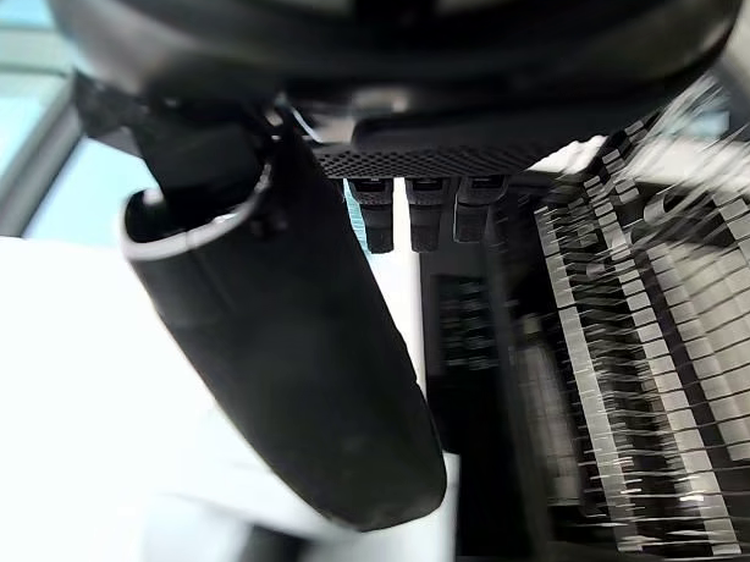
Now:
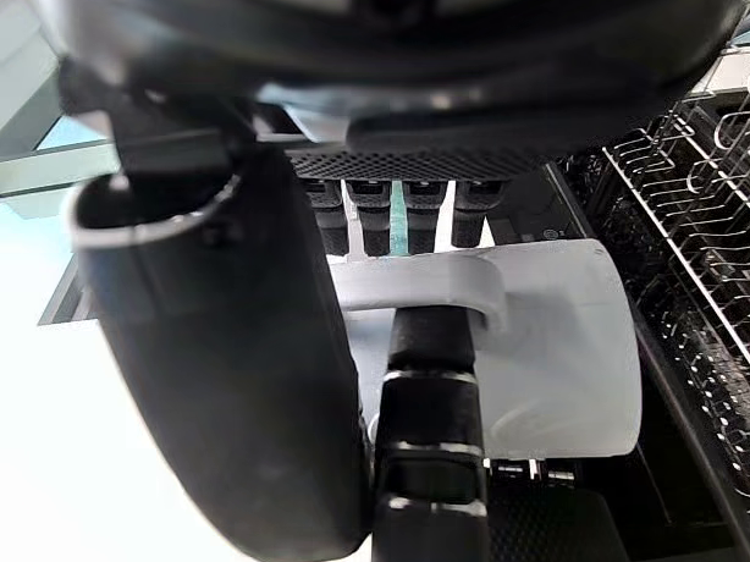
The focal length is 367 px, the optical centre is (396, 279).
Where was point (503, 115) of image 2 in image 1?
on the gripper
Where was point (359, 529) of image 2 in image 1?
on the gripper
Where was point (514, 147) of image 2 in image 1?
on the gripper
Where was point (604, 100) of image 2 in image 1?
on the gripper
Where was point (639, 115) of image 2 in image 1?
on the gripper
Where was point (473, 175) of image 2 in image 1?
on the gripper
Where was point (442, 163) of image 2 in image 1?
on the gripper
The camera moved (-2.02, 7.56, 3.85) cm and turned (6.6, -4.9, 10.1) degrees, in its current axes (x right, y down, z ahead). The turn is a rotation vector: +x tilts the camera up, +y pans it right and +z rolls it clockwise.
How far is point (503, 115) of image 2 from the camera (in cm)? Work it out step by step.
Match in image 1: it moves with the camera, so can't triangulate
Depth ≈ 5.2 cm
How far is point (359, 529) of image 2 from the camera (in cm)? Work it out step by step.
Match in image 1: it moves with the camera, so can't triangulate
Depth ≈ 6.6 cm
